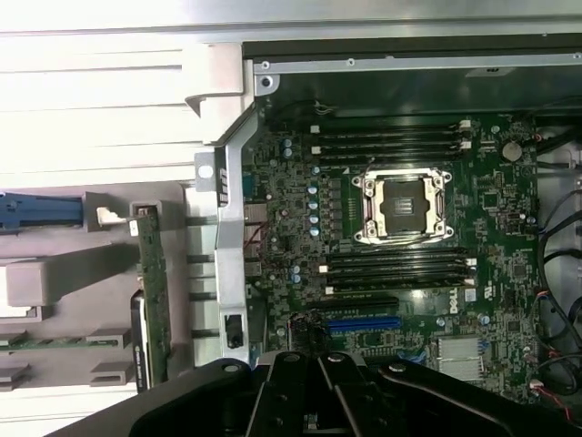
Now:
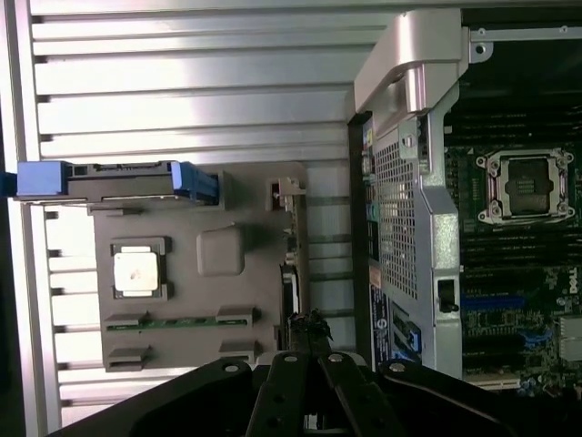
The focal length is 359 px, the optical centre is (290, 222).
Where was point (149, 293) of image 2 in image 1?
[23, 313]
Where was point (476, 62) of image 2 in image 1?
[262, 94]
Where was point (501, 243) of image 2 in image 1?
[378, 264]
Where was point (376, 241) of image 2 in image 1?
hidden
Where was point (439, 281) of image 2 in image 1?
[226, 316]
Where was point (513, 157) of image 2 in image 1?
[389, 176]
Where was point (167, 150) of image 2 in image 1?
[46, 170]
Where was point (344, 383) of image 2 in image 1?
on the gripper
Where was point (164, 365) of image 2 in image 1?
[43, 384]
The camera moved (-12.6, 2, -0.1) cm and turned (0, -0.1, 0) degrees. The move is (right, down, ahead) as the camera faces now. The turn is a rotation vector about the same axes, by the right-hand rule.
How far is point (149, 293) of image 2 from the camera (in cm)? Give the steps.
In image 1: (23, 313)
Lens distortion: small
With the camera's turn undone = (23, 313) rotated by (0, 0.1, 0) degrees = (24, 313)
Parallax in x = 24 - 149 = -125 px
Pixels from centre = 24 - 290 = -266 px
Depth = (focal length * move right - pixels from centre * move ahead) / parallax = (359 * (-12.6) - (-266) * (-0.1)) / (-125) = (-4523.4 - 26.6) / (-125) = -4550 / (-125) = 36.4 cm
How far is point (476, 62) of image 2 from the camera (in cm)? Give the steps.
In image 1: (262, 94)
Lens distortion: small
With the camera's turn undone = (262, 94) rotated by (0, 0.1, 0) degrees = (263, 94)
Parallax in x = 263 - 476 = -213 px
Pixels from centre = 263 - 290 = -27 px
Depth = (focal length * move right - pixels from centre * move ahead) / parallax = (359 * (-12.6) - (-27) * (-0.1)) / (-213) = (-4523.4 - 2.7) / (-213) = -4526.1 / (-213) = 21.2 cm
